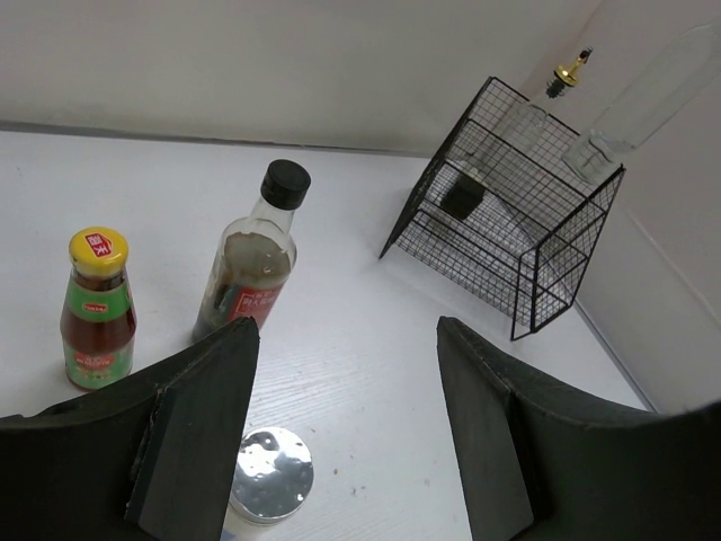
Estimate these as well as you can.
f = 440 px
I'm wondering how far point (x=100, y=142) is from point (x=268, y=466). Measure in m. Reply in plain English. Measured in 3D, the distance from point (x=268, y=466) to point (x=100, y=142) is 0.499 m.
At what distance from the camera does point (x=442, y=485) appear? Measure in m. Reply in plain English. Seen from the camera, point (x=442, y=485) lies at a depth of 0.488 m.
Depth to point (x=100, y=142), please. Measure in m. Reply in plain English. The z-distance from the camera to point (x=100, y=142) is 0.567 m.
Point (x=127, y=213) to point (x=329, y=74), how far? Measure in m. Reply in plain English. Measured in 3D, the distance from point (x=127, y=213) to point (x=329, y=74) is 0.367 m.
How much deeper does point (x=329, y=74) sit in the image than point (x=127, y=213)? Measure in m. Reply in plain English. Subtracting the depth of point (x=127, y=213) from that of point (x=329, y=74) gives 0.161 m.
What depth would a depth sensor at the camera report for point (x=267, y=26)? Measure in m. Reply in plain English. Looking through the camera, point (x=267, y=26) is about 0.579 m away.
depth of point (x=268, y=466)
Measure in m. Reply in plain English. The camera depth at point (x=268, y=466) is 0.279 m.
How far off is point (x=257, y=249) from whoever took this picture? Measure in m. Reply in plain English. The camera is separated from point (x=257, y=249) by 0.345 m.
